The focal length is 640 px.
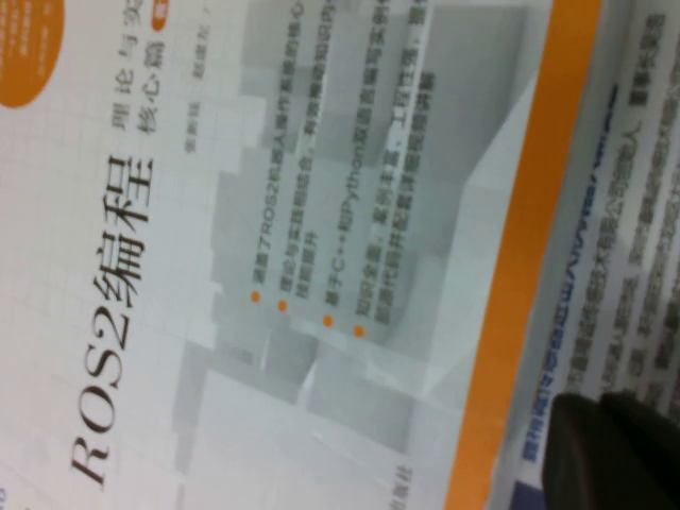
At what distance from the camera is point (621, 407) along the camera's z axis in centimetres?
10.8

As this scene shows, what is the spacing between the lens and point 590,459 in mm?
93

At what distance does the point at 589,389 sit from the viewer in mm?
127

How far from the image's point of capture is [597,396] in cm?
12.6

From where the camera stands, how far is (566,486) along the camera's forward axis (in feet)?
0.34

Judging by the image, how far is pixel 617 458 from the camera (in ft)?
0.30
